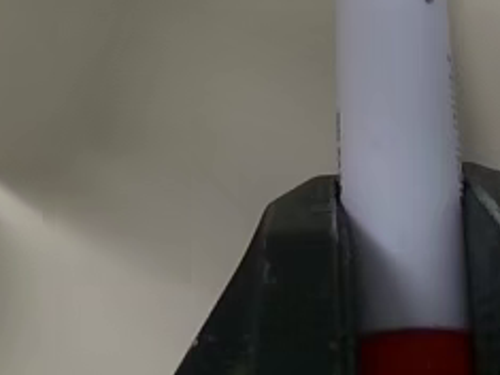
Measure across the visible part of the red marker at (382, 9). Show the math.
Actual size ≈ 1.3 cm
Opposite edges: (336, 12), (445, 6)
Size in pixels = √((445 − 336)² + (12 − 6)²) = 109 px
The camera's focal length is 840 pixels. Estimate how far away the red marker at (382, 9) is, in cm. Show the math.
Depth = focal length × actual size ÷ size in pixels = 840 × 1.3 ÷ 109 = 10.0 cm
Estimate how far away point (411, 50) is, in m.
0.095
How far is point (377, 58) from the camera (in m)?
0.095
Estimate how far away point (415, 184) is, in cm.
8.8
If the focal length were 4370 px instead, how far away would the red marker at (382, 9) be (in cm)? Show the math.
Depth = focal length × actual size ÷ size in pixels = 4370 × 1.3 ÷ 109 = 52.1 cm
